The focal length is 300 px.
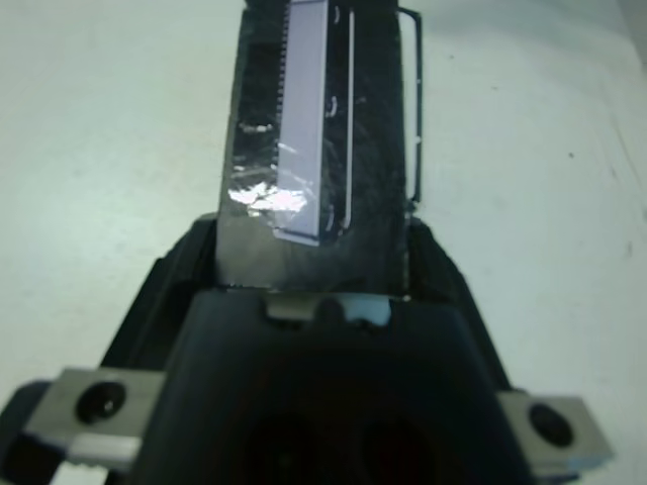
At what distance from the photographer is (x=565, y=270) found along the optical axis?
0.502 feet

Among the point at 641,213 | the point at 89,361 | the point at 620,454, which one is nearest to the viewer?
the point at 89,361

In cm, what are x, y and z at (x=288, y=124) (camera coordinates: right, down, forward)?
(-0.6, -4.0, 10.0)

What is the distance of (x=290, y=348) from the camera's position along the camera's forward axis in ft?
0.16

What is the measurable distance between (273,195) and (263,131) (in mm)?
23

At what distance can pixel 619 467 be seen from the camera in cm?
12.6

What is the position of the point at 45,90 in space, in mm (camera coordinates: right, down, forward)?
(-108, -64, 121)

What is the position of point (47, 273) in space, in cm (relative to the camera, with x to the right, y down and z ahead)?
(-8.8, 1.0, 10.1)

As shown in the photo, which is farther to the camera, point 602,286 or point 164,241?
point 602,286

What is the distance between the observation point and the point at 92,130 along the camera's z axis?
12.0 centimetres

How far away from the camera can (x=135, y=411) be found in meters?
0.05

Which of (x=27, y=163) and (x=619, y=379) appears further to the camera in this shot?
(x=619, y=379)

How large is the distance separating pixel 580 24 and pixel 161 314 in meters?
0.36

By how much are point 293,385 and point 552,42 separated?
30.1cm

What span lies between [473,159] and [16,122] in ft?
0.69

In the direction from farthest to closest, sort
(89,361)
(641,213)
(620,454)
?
1. (641,213)
2. (620,454)
3. (89,361)

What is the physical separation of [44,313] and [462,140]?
0.20 m

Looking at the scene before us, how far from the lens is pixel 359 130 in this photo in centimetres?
10.0

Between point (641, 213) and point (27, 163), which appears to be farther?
point (641, 213)

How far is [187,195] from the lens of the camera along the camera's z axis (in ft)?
0.39

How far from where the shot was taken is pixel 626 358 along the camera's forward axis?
0.14 m

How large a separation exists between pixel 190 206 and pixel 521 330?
0.507 ft

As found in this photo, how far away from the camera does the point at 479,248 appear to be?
5.64 inches
